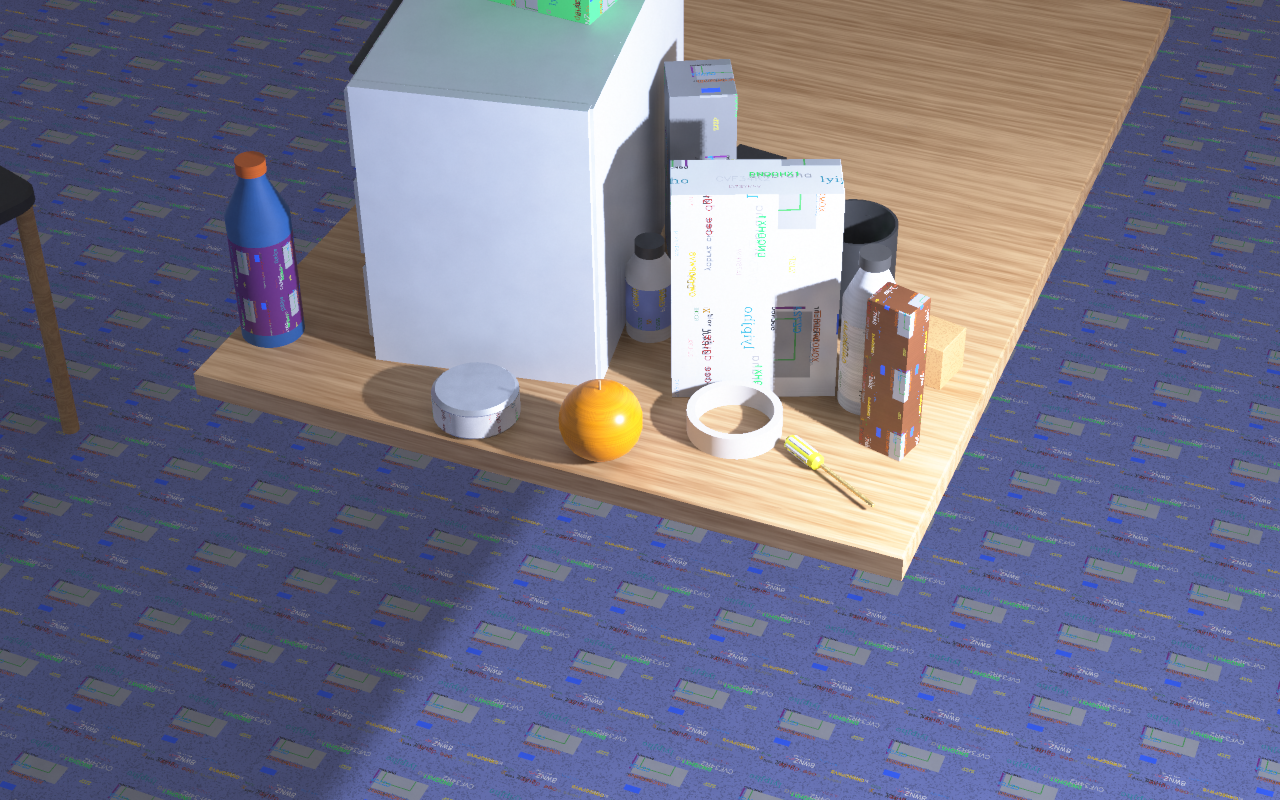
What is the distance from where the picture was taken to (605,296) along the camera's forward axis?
215.9 cm

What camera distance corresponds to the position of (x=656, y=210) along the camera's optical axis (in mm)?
2362

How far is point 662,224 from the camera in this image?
7.894ft

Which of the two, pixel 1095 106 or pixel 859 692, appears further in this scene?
pixel 859 692

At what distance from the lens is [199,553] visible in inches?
133.68

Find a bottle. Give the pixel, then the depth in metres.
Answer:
(263, 257), 2.181 metres

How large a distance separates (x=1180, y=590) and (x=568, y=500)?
0.942 m

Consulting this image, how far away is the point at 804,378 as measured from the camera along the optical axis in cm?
215.9

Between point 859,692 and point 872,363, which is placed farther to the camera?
point 859,692

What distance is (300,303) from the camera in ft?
7.377

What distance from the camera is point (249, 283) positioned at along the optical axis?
7.223ft

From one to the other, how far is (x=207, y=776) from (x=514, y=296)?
46.40 inches

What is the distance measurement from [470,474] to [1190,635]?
1136mm

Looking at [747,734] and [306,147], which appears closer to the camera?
[747,734]

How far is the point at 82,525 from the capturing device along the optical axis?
345.1 centimetres

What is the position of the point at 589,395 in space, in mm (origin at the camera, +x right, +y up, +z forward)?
(-47, 4, 2061)

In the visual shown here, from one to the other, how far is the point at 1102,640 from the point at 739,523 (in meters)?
1.336

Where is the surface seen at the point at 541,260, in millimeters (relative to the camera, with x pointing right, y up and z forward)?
(-94, 132, 2110)
